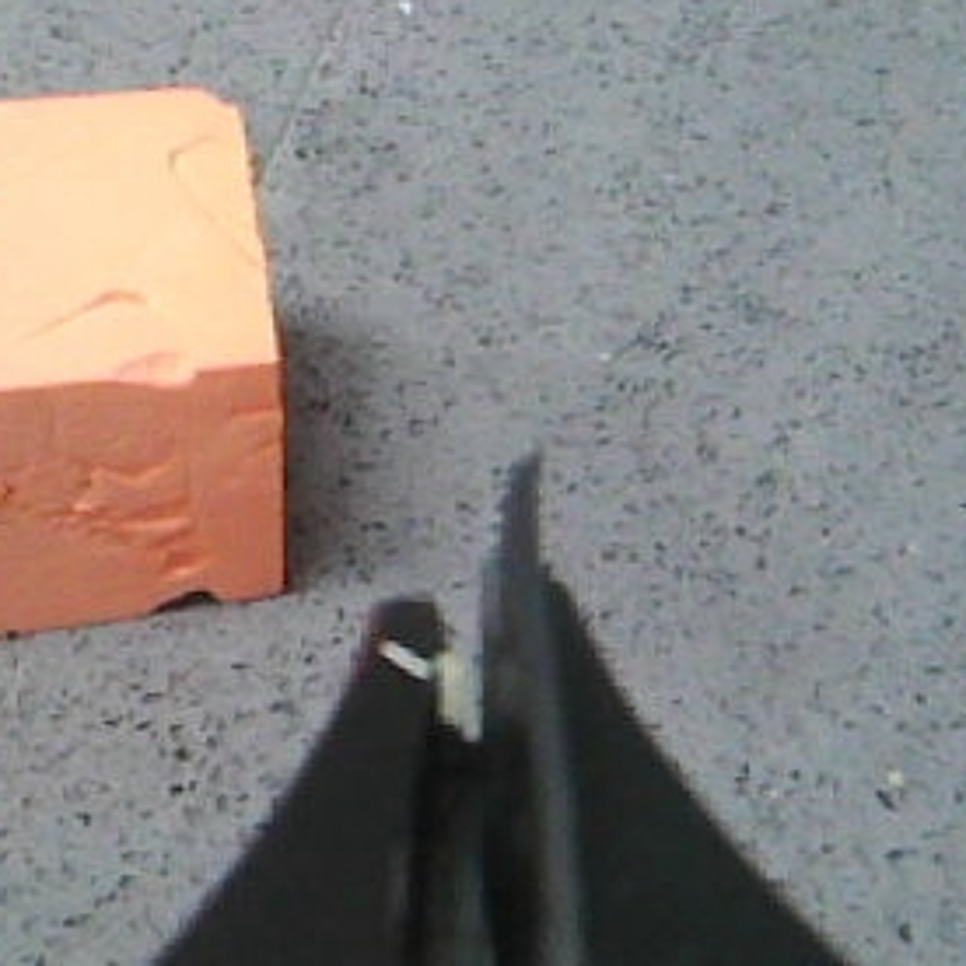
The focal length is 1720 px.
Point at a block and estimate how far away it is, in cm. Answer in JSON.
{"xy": [40, 344], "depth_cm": 23.6}
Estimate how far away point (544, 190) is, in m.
0.35
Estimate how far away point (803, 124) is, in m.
0.37
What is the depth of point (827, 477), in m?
0.30
